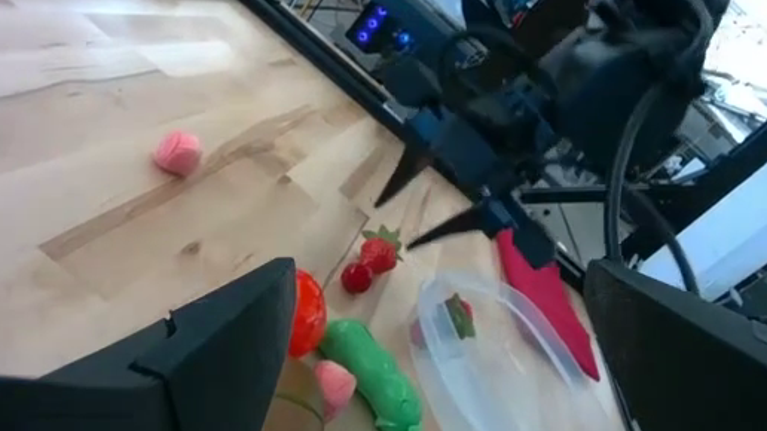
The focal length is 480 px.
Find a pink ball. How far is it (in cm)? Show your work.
Location: (179, 147)
Edges: (171, 173), (185, 132)
Apparent size = √((185 − 171)² + (173 − 132)²) = 43 px
True size ≈ 3.3 cm
Depth = focal length × true size ÷ apparent size = 480 × 3.3 ÷ 43 = 36.8 cm
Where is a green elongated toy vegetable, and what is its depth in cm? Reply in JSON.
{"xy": [351, 347], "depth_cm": 32.5}
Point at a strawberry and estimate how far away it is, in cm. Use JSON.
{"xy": [381, 248], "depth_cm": 42.8}
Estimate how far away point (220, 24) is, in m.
0.669
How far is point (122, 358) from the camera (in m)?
0.062
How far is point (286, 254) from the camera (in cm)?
39.2
